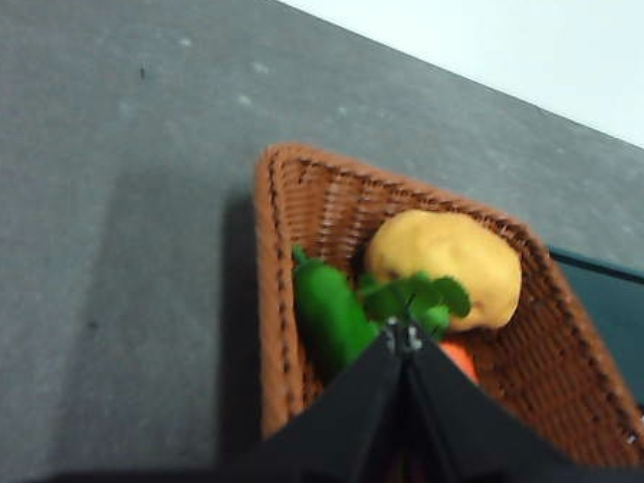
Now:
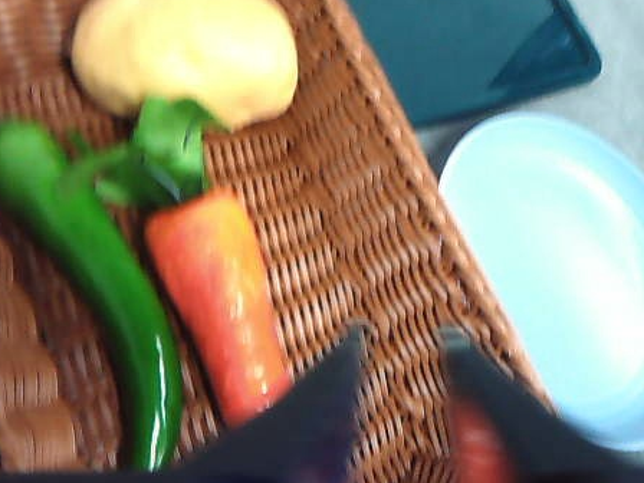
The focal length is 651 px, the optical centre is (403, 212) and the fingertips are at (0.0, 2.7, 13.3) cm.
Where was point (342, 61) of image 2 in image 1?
[554, 301]
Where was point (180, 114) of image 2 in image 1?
[438, 287]
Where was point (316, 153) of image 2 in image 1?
[521, 374]
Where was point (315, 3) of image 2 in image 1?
[535, 264]
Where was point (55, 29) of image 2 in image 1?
[355, 235]
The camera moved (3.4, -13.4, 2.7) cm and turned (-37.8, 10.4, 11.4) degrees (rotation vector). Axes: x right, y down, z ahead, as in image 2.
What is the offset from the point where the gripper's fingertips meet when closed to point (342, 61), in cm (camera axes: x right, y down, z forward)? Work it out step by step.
Same point in image 1: (554, 301)
Lens distortion: small
Without the rotation = (554, 301) rotated by (37.8, -10.4, -11.4) degrees = (412, -184)
Disparity in y = -184 - 61 = -245 px
Pixels from centre = -184 - 212 = -396 px
Depth = (focal length * move down - pixels from centre * move ahead) / disparity = (651 * (-13.4) - (-396) * 2.7) / (-245) = (-8723.4 - (-1069.2)) / (-245) = -7654.2 / (-245) = 31.2 cm
Right of the camera = (x - centre x) * depth / focal length = (342 - 403) * 31.2 / 651 = -2.9 cm
Down from the camera = (y - centre y) * depth / focal length = (61 - 212) * 31.2 / 651 = -7.2 cm
Offset = (right, down, depth) - fingertips = (-2.9, -7.2, 31.2) - (0.0, 2.7, 13.3) = (-2.9, -9.9, 17.9) cm
Is that point where the fingertips would close? no
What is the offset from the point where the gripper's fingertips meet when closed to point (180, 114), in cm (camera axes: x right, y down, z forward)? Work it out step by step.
Same point in image 1: (438, 287)
Lens distortion: small
Without the rotation = (438, 287) rotated by (37.8, -10.4, -11.4) degrees = (278, -179)
Disparity in y = -179 - 114 = -293 px
Pixels from centre = -179 - 212 = -391 px
Depth = (focal length * move down - pixels from centre * move ahead) / disparity = (651 * (-13.4) - (-391) * 2.7) / (-293) = (-8723.4 - (-1055.7)) / (-293) = -7667.7 / (-293) = 26.2 cm
Right of the camera = (x - centre x) * depth / focal length = (180 - 403) * 26.2 / 651 = -9.0 cm
Down from the camera = (y - centre y) * depth / focal length = (114 - 212) * 26.2 / 651 = -3.9 cm
Offset = (right, down, depth) - fingertips = (-9.0, -3.9, 26.2) - (0.0, 2.7, 13.3) = (-9.0, -6.6, 12.9) cm
Is that point where the fingertips would close? no
